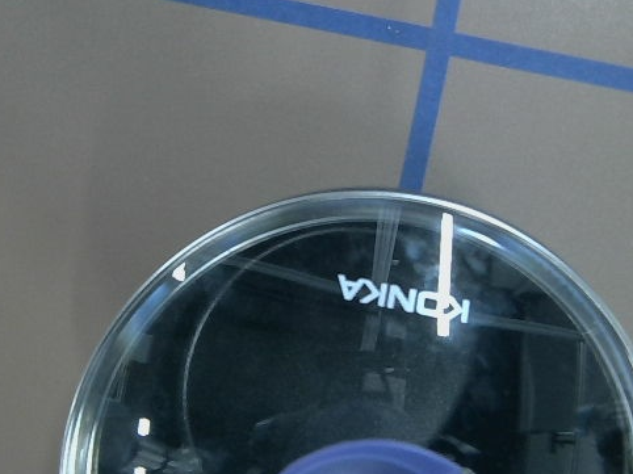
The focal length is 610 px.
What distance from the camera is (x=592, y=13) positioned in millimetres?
257

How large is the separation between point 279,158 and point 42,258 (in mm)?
111

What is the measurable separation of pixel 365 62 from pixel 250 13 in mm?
53

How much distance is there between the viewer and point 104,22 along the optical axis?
0.860 ft

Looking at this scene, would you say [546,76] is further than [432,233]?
Yes

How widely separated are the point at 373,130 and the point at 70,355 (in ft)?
0.536

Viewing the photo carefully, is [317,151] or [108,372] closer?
[108,372]

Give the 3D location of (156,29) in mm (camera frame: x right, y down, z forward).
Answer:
(-68, -88, 262)

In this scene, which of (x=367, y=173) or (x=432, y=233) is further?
(x=367, y=173)

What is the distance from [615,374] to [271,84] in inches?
6.77

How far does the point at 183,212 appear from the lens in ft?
0.862

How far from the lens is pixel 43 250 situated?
26.4 centimetres

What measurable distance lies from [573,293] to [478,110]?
0.109 metres

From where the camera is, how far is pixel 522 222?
0.259 m

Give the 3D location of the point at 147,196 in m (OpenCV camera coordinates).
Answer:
(-0.072, -0.017, 0.263)

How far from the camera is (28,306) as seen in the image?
26.5 cm

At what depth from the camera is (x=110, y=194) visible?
0.263 metres

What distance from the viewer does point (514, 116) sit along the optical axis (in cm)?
25.9

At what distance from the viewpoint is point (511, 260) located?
0.624ft

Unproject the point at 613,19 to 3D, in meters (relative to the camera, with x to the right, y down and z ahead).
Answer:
(0.125, -0.092, 0.257)

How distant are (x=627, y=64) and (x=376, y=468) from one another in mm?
213
